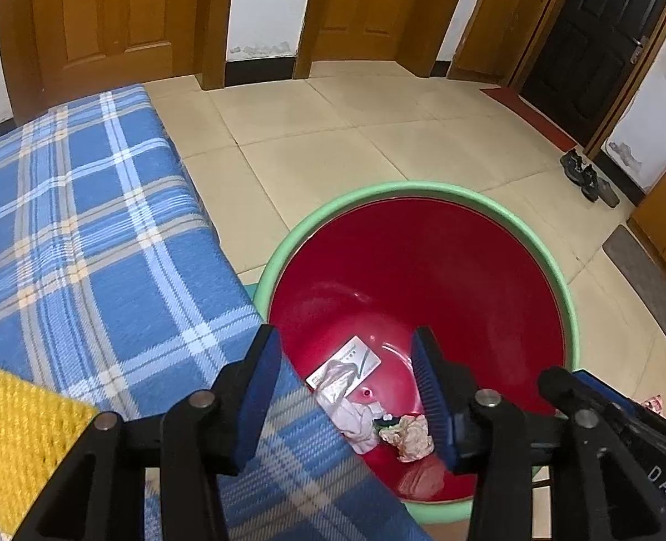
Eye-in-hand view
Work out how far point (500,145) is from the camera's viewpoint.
153.2 centimeters
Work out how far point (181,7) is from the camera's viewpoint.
105.0 centimeters
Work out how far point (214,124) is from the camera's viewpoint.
115.3 centimeters
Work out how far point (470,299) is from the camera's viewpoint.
32.4 centimeters
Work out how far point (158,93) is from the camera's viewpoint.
122.2 centimeters
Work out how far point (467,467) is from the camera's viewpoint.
6.5 centimeters
